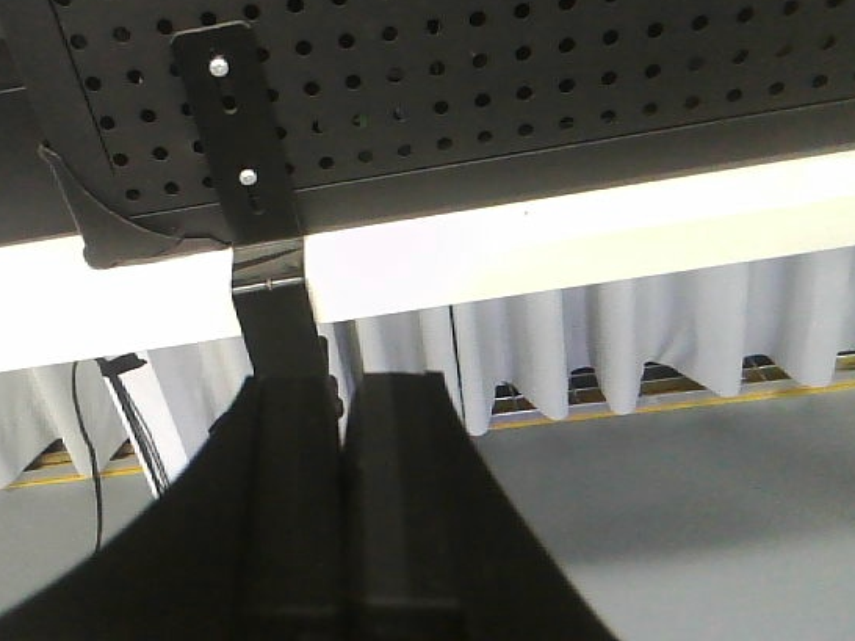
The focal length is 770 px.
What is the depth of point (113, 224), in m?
0.328
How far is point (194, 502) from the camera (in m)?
0.080
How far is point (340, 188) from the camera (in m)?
0.324
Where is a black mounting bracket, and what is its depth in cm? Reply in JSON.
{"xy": [223, 76], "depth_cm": 29.1}
